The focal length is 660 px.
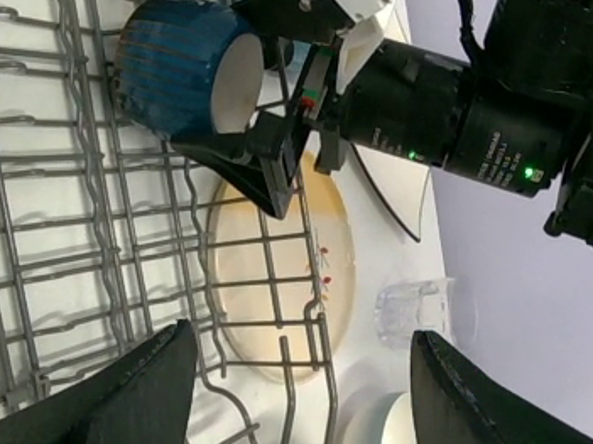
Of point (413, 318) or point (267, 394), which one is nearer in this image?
point (267, 394)

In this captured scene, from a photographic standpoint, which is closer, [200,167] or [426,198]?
[200,167]

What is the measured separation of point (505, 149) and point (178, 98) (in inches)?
7.12

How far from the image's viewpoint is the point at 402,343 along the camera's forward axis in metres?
0.703

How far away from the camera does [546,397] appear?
2.884 ft

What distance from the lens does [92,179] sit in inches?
16.18

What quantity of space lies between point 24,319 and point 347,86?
21.2cm

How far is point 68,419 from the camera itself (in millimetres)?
90

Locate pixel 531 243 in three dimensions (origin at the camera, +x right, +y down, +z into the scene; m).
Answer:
(0.315, 0.030, 0.873)

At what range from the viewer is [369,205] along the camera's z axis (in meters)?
0.714

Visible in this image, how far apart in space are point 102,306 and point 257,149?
170 mm

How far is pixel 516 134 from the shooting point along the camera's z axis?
317 mm

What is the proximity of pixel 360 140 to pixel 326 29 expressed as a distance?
0.205ft

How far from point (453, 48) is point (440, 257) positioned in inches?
10.94

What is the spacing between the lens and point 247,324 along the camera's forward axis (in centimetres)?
50.4

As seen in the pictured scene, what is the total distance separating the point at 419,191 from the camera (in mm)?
816

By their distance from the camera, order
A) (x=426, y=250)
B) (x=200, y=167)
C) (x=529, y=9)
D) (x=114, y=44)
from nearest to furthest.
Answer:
(x=529, y=9)
(x=114, y=44)
(x=200, y=167)
(x=426, y=250)

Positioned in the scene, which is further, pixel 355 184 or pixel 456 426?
pixel 355 184

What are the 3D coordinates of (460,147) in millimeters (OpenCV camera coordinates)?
(81, -37, 327)

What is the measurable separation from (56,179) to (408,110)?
0.208m

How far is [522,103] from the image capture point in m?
0.314

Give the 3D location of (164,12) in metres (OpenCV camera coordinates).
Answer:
(-0.074, -0.118, 0.384)

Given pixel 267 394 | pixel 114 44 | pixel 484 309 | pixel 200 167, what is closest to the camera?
pixel 114 44
